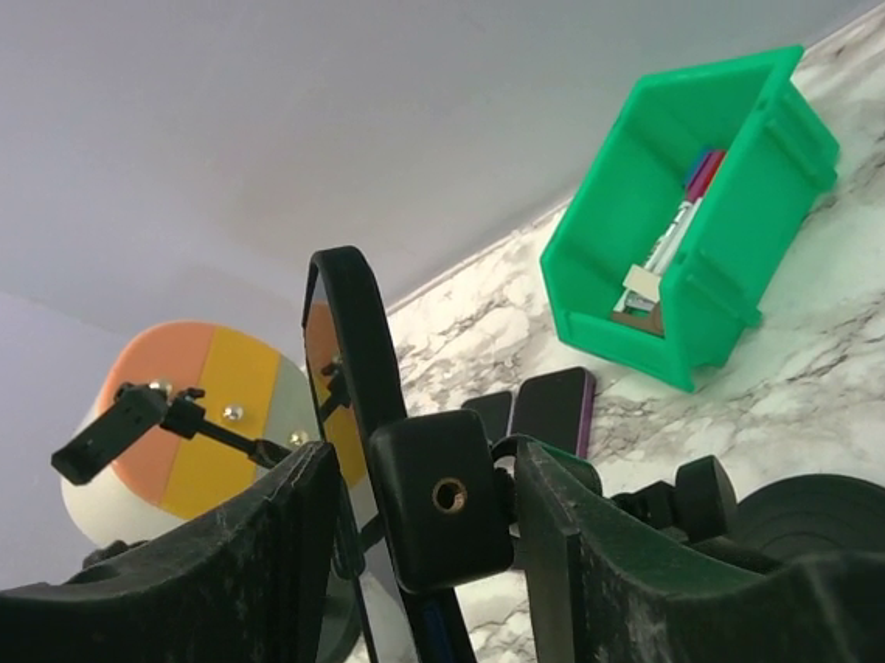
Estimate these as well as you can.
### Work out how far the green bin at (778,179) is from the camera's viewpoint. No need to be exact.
13 inches

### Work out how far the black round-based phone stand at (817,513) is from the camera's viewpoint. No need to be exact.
11 inches

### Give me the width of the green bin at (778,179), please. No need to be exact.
5 inches

